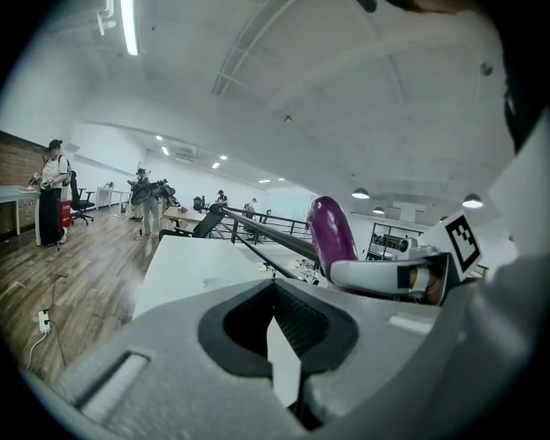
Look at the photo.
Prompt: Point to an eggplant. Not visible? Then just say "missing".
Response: (330, 234)

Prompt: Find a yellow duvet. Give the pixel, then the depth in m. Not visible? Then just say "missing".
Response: missing

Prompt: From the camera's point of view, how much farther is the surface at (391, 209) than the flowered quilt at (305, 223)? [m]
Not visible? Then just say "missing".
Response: missing

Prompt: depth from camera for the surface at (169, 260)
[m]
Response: 0.59

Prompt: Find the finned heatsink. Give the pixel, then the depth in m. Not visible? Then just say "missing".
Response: missing

